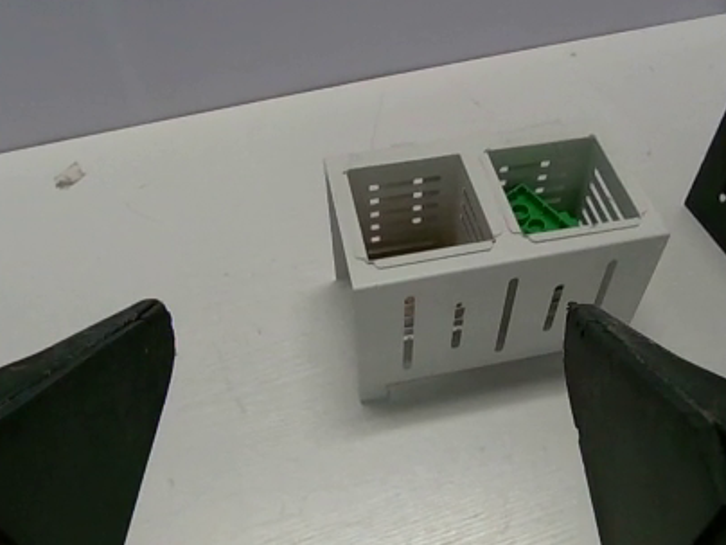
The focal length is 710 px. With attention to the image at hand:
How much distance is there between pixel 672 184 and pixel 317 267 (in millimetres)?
318

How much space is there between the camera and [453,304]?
1.362 ft

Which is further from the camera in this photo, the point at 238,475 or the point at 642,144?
the point at 642,144

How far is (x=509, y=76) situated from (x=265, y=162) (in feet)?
0.866

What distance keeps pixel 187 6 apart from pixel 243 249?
0.212m

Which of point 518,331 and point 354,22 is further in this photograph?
point 354,22

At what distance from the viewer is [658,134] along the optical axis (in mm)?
642

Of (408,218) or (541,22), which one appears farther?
(541,22)

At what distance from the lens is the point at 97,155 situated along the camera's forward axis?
0.642 m

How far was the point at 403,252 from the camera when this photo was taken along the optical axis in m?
0.514

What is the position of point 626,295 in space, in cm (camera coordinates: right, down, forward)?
(16.8, 1.5, 44.4)

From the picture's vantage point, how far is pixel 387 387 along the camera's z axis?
0.476 meters

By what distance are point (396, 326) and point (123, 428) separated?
0.987 ft

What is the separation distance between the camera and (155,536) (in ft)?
1.434

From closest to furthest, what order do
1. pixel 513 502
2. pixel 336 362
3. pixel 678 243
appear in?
pixel 513 502 → pixel 336 362 → pixel 678 243

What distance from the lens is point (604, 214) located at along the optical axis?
458 mm

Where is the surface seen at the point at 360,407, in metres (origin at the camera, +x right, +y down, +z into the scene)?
(-0.001, 0.091, 0.484)

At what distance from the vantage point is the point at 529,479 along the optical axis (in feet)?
1.476

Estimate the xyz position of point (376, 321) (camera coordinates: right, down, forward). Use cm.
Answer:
(0.8, 2.8, 41.2)

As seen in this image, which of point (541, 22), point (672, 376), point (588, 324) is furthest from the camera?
point (541, 22)

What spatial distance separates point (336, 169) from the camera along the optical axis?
0.441m

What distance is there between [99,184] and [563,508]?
455 millimetres

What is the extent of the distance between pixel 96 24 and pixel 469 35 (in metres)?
0.347
